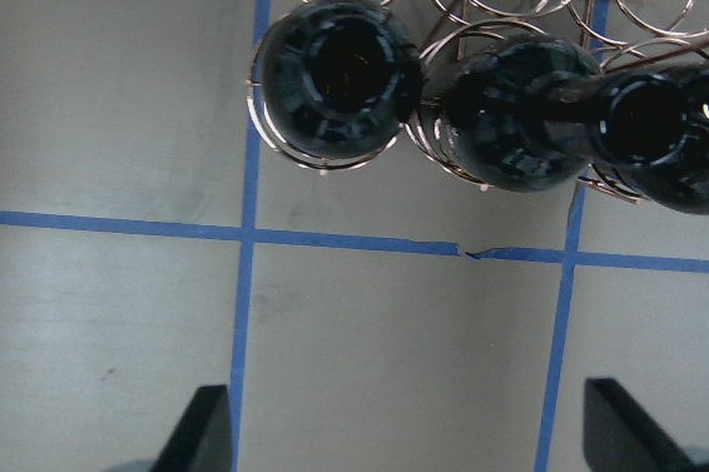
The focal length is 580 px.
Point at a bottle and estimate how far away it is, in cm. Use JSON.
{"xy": [486, 123], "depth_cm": 24.7}
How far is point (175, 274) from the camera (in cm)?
42.0
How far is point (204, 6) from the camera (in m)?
0.40
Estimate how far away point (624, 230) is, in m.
0.43
